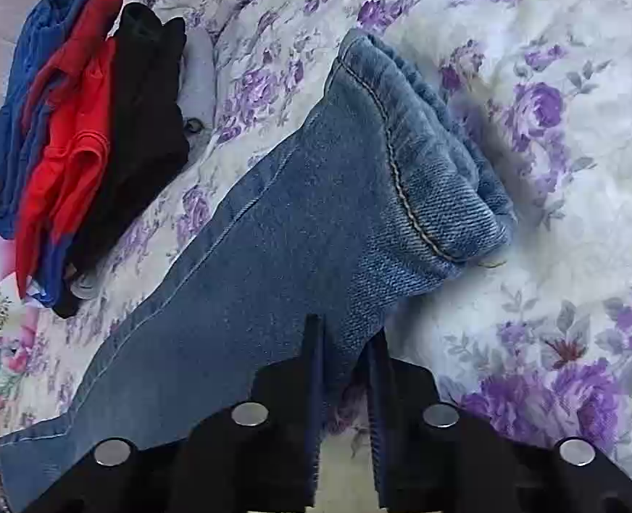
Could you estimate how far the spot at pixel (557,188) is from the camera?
97 millimetres
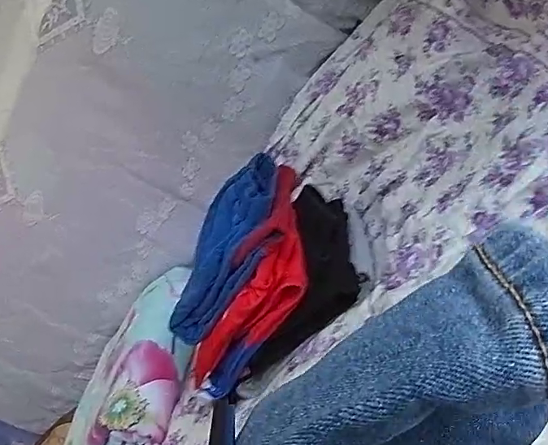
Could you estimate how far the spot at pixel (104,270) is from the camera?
1113 millimetres
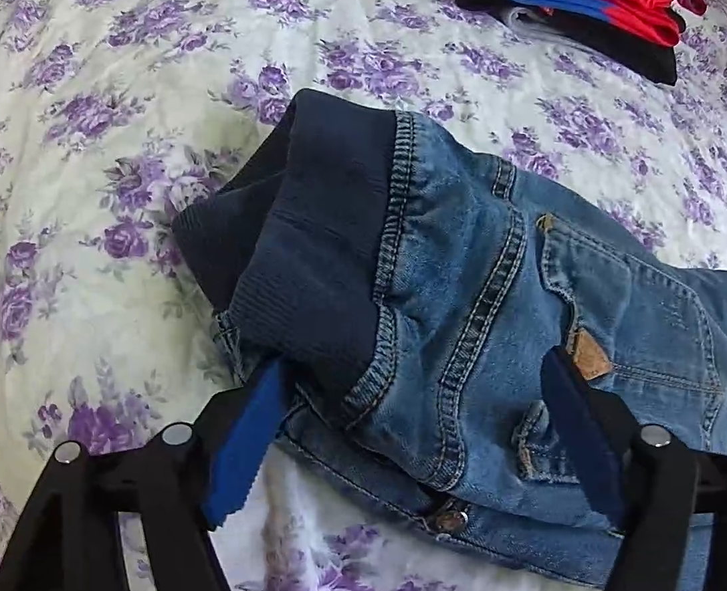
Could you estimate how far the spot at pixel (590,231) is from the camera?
165 millimetres
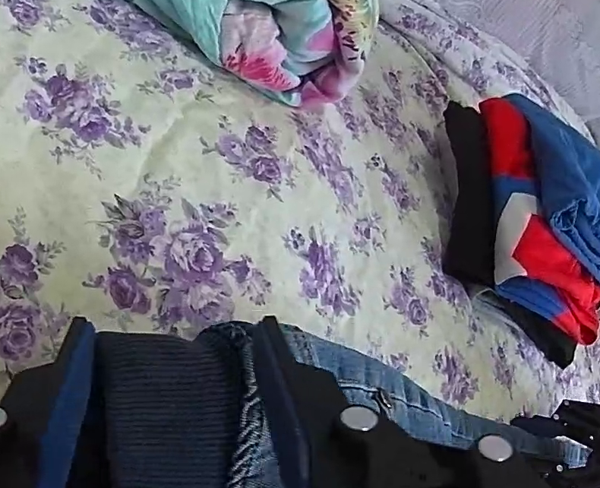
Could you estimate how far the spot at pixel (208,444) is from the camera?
113 millimetres
